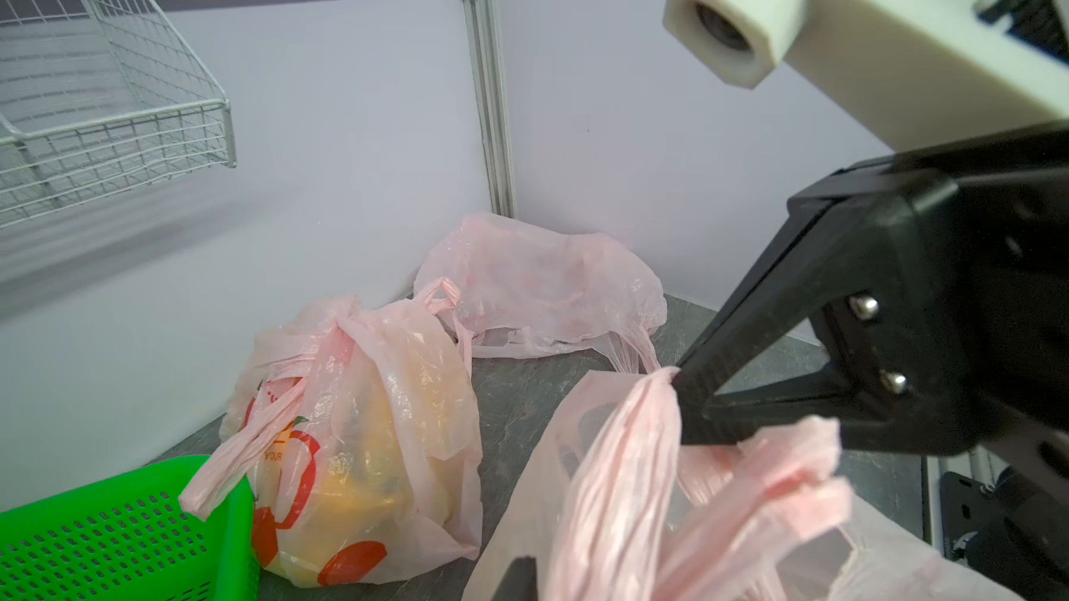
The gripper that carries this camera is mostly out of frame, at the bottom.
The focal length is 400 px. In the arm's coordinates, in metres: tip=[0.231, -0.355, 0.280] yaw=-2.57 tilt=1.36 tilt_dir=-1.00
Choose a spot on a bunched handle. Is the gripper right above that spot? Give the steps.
Bunched handle: at (613, 494)
Where the gripper would land: (576, 578)
Error right in the image: about 0.007 m
Error up in the image: about 0.002 m
Image right, in the arm's axes = (cos(yaw), sin(yaw)) = (cos(-2.57), sin(-2.57)) = (-0.841, -0.541)
Image up, in the arm's axes = (-sin(yaw), cos(yaw)) = (0.541, -0.841)
Move = error right * image right + error up * image up = 0.007 * (-0.841, -0.541) + 0.002 * (0.541, -0.841) = (-0.005, -0.005) m
Goal = tip + move = (0.231, -0.355) + (-0.005, -0.005) = (0.226, -0.360) m
Distance to move = sqrt((-0.005)^2 + (-0.005)^2) = 0.007 m
Lined up (within 0.02 m)? 0.007 < 0.02, so yes
